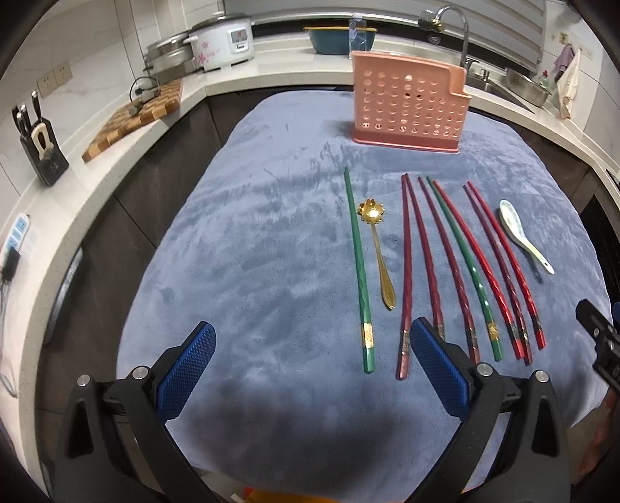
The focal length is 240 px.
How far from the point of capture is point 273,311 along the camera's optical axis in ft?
0.646

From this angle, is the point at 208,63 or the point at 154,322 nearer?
the point at 154,322

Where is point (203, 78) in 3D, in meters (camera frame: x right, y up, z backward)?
(-0.374, 0.603, -0.605)

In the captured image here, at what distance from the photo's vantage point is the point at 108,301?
336 millimetres

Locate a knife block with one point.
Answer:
(53, 171)

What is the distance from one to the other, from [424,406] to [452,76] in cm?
44.7

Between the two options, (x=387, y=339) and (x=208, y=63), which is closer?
(x=387, y=339)

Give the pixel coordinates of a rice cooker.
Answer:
(223, 39)

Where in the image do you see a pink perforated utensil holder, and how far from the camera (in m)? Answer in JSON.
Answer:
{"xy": [408, 104], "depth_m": 0.272}

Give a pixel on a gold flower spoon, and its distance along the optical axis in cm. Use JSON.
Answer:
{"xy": [378, 247], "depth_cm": 22.5}

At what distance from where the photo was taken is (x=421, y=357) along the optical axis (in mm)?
97

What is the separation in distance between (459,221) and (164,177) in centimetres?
60.1

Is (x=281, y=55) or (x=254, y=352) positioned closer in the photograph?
(x=254, y=352)

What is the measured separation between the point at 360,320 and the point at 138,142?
514mm

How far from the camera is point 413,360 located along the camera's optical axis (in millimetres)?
164

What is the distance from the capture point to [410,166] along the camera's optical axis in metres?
0.296

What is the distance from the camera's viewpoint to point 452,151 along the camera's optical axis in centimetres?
31.8

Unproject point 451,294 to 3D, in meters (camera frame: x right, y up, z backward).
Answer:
(0.131, -0.040, -0.191)

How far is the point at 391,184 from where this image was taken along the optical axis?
0.902 feet

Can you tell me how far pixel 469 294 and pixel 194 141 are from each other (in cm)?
71.1

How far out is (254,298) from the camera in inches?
8.05

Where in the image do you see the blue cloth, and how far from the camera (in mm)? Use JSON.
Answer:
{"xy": [271, 240], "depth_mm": 236}

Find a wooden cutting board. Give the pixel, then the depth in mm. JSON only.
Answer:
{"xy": [138, 119], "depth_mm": 375}
